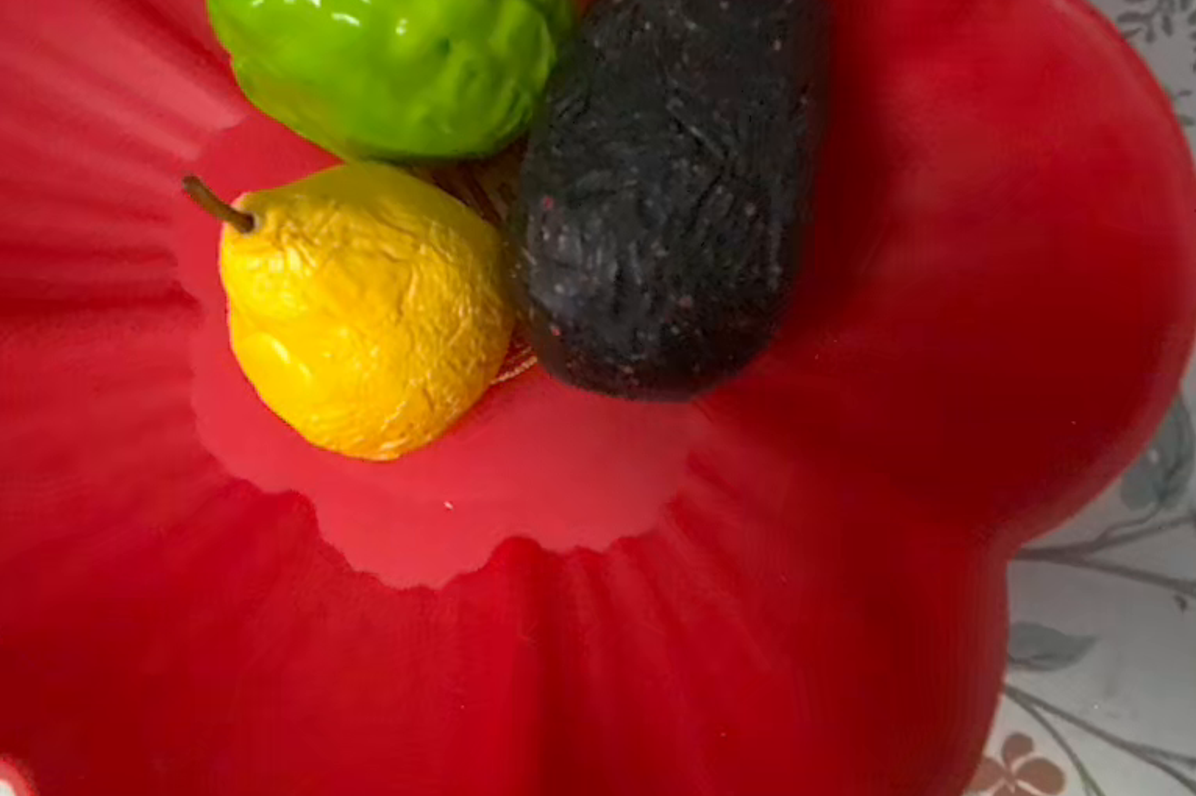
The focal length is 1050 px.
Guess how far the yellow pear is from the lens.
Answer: 178 mm
